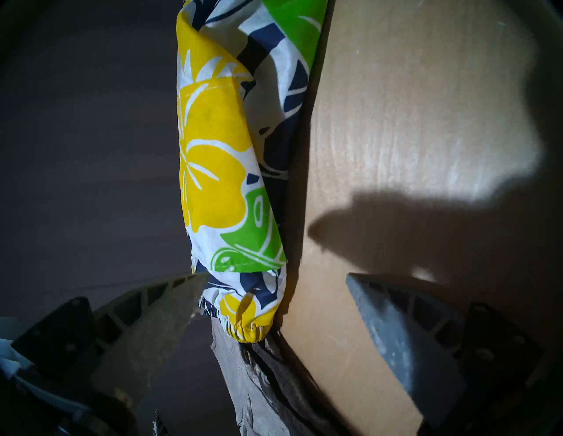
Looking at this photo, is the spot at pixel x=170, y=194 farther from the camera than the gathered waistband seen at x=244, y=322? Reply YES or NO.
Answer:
YES
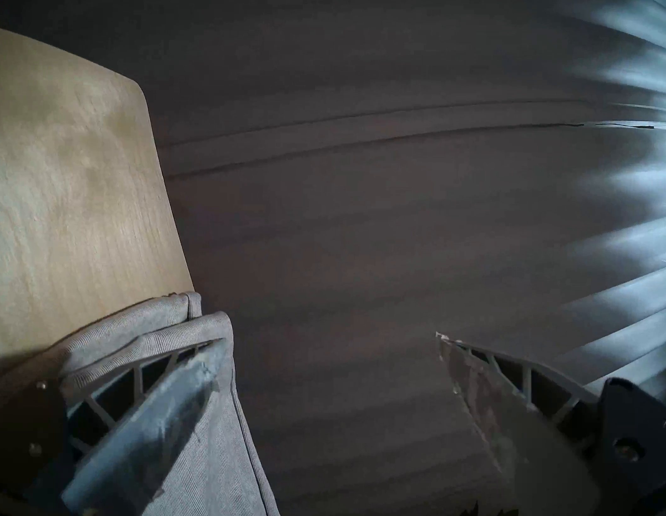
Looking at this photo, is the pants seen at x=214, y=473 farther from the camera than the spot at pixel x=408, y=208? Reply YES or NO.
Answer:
NO
